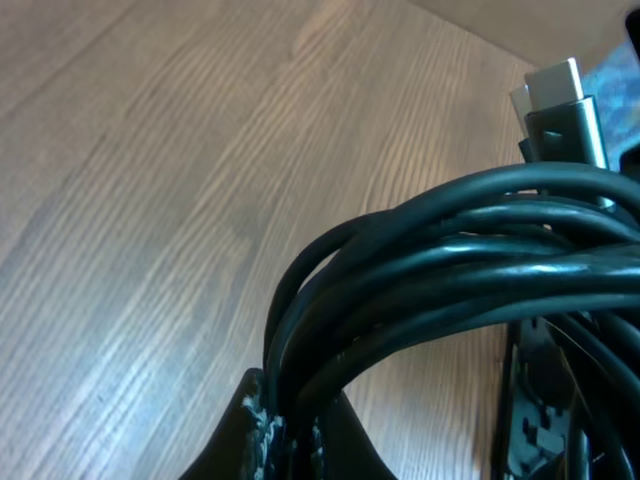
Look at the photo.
Could you work out the distance between the point at (611,328) and the point at (331,131)? Measure in mm. Format: JSON

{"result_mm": 478}

Check: the point at (611,328) nearer than 61 mm to camera? Format: JSON

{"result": false}

How far does the point at (331,131) lie from the point of view of this shot? Measure in mm. Format: JSON

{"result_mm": 540}

